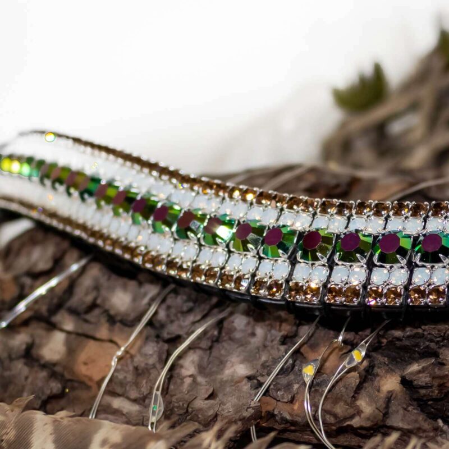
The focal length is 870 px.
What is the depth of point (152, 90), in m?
0.282
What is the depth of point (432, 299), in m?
0.167
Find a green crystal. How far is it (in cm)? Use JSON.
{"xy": [279, 242], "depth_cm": 18.2}
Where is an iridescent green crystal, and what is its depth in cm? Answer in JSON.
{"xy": [393, 247], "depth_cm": 17.2}
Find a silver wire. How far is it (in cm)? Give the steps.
Position in the image: (128, 344)
Endpoints: (88, 416), (170, 284)
Span in the image = √((170 - 88)² + (416 - 284)²) = 155 px
Real span ≈ 3.5 cm
Depth = focal length × real span / span in the image = 870 × 3.5 / 155 = 19.6 cm
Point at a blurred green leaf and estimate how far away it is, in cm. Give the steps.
Position in the image: (363, 91)
Endpoints: (338, 105), (386, 78)
Span in the image = √((386 - 338)² + (105 - 78)²) = 55 px
Real span ≈ 1.7 cm
Depth = focal length × real span / span in the image = 870 × 1.7 / 55 = 26.9 cm
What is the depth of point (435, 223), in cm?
17.2
